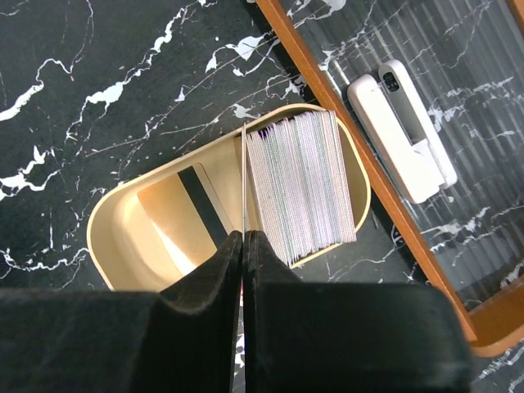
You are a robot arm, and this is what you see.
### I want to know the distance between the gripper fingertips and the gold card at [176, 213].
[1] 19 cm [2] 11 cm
2

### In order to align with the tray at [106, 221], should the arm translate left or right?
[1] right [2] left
2

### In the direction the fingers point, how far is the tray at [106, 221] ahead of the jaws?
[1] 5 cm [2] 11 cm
1

